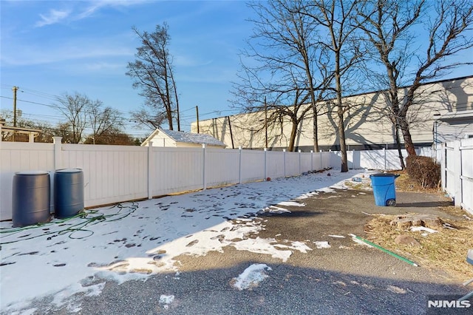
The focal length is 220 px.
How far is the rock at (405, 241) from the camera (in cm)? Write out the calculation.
Endpoints: (394, 240), (420, 244)
Actual span ≈ 37.9 cm
Span in the image = √((420 - 394)² + (244 - 240)²) = 26 px
Depth = focal length × actual span / span in the image = 220 × 37.9 / 26 = 320.7 cm
